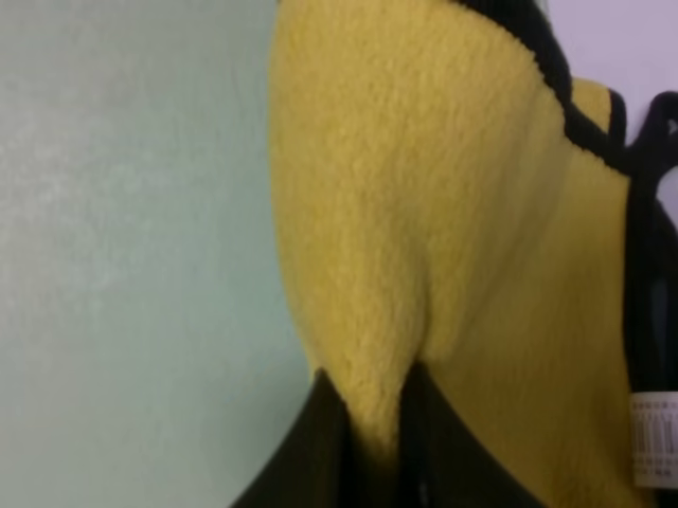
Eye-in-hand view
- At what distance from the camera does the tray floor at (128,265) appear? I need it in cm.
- Around 22.2 centimetres
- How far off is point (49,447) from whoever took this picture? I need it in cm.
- Around 22.2 centimetres
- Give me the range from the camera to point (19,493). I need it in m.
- Around 0.222 metres
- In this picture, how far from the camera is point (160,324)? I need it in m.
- Around 0.224 metres
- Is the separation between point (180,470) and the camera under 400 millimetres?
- Yes
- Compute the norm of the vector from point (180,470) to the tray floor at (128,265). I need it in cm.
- Around 7.4 centimetres
